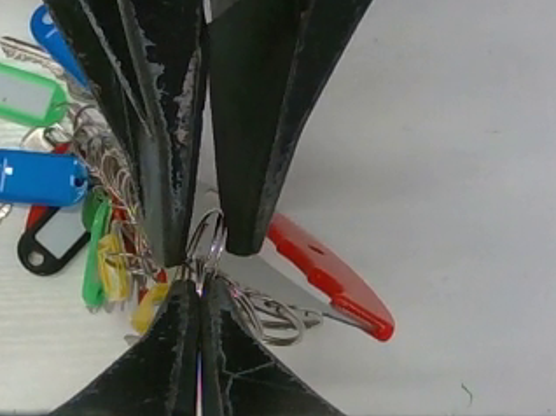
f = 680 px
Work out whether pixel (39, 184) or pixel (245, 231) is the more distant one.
Pixel (39, 184).
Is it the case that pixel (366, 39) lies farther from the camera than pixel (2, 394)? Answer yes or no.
Yes.
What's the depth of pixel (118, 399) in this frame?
81 mm.
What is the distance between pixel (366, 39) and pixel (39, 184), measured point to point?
163 mm.
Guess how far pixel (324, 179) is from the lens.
312 mm.
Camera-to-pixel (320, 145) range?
313 mm.
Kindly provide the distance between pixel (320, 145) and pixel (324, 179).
15 mm.
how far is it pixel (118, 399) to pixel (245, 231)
84 mm.
